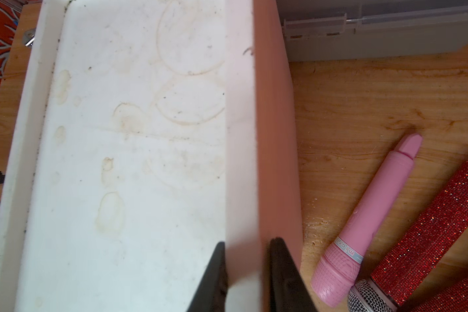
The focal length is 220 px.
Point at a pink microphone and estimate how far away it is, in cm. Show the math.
Pixel: (340, 260)
Edge pixels: (322, 300), (405, 135)
Span in pixels = sqrt((405 - 322)^2 + (300 - 135)^2) = 185 px
Physical span ≈ 22.8 cm
Depth = focal length * physical span / span in pixels = 220 * 22.8 / 185 = 27.1 cm
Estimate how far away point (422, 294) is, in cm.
28.1
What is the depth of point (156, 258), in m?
0.122
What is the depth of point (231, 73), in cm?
9.5
